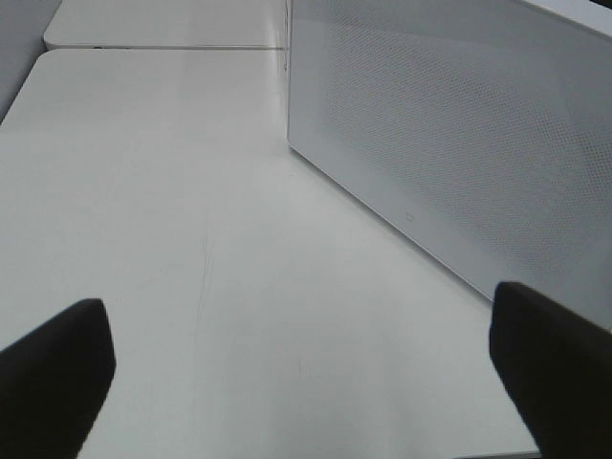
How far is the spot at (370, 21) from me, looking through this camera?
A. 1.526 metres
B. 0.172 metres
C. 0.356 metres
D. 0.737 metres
C.
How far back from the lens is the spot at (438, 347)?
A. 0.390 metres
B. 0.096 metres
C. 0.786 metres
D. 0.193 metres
A.
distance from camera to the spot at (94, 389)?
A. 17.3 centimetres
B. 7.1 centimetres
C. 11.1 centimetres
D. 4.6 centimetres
C.
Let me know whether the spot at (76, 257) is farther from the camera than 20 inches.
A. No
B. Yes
A.
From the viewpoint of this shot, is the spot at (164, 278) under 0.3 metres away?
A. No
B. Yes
A.
